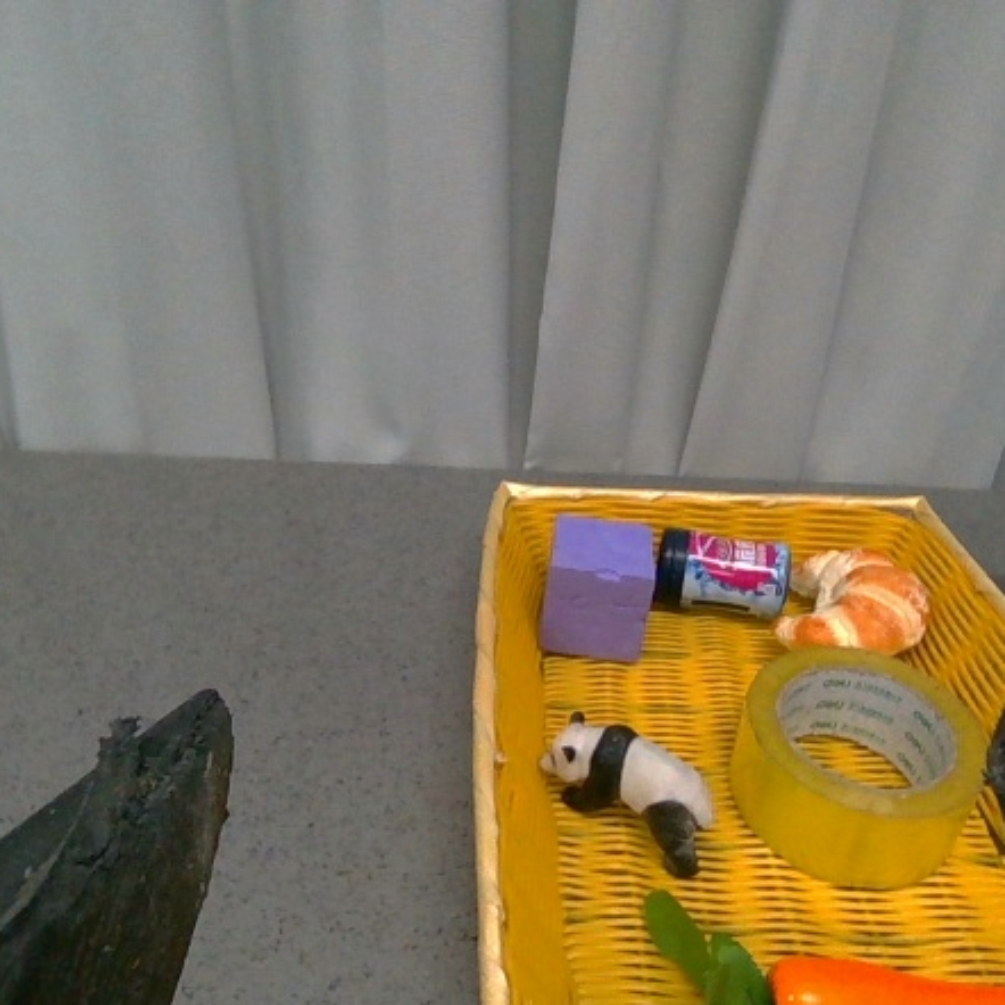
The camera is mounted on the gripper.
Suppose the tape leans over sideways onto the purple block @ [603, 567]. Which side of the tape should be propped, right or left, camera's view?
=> Left
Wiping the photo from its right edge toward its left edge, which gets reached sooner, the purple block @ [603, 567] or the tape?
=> The tape
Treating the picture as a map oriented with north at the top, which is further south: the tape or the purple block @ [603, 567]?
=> The tape
